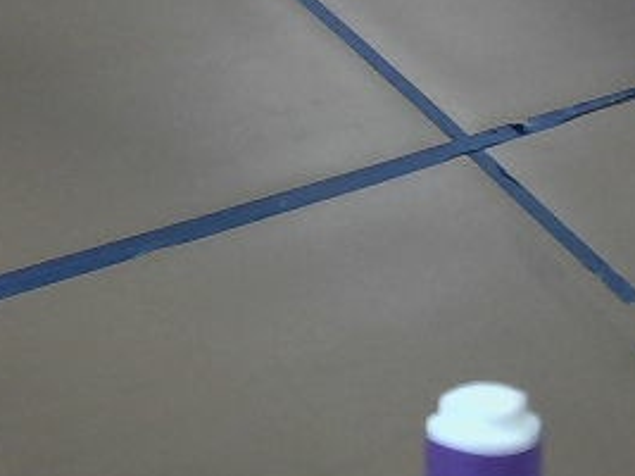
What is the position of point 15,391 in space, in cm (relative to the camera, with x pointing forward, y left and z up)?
(34.0, 9.0, -4.6)

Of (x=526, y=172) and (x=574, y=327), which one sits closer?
(x=574, y=327)

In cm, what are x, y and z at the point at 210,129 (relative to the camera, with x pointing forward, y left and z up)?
(45.5, 4.3, 4.4)

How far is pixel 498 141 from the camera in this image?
48.9 centimetres

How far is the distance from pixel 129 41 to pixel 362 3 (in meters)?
0.130

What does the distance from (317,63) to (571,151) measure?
0.407 ft

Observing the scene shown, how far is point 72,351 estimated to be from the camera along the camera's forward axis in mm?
356

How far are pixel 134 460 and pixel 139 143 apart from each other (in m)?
0.151

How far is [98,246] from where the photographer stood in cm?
39.3

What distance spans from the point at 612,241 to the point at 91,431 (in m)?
0.229

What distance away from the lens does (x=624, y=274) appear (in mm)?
436

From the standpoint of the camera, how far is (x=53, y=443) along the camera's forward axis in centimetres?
32.9

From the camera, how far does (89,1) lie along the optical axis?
0.509m

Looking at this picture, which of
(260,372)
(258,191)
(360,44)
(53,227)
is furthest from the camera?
(360,44)

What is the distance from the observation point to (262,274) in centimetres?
39.8

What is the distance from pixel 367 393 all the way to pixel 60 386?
9.7cm

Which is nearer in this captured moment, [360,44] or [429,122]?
[429,122]

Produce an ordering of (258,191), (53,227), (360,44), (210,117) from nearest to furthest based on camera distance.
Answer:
(53,227)
(258,191)
(210,117)
(360,44)

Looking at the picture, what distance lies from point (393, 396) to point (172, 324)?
0.253 ft

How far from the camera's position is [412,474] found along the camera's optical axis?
34.3 cm

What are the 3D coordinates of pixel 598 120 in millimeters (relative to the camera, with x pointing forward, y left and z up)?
(520, -135, 57)

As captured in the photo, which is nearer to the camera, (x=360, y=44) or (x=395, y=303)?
(x=395, y=303)

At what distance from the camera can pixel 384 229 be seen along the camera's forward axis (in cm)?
42.9
